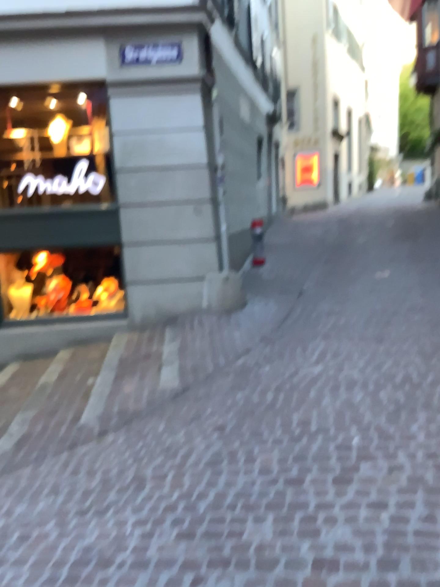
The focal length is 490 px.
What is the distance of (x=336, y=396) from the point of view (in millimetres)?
3510

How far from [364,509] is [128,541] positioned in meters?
1.08

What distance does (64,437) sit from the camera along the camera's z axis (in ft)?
12.1

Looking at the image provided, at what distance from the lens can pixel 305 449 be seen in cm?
282

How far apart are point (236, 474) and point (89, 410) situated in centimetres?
183

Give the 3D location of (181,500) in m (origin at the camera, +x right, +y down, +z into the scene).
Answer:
(-0.19, 1.09, 2.53)

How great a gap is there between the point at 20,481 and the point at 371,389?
2.42 meters

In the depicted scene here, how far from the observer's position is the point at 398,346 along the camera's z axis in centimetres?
430

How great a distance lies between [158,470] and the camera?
2895mm

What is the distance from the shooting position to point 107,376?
476cm

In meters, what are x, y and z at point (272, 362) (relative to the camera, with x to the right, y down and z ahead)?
(0.48, 0.68, 4.45)

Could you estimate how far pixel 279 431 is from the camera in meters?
3.12

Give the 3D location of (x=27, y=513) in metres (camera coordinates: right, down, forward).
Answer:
(-1.04, 1.23, 2.68)

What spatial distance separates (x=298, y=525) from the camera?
215 cm

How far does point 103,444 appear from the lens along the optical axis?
343 centimetres

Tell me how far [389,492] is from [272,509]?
543 mm
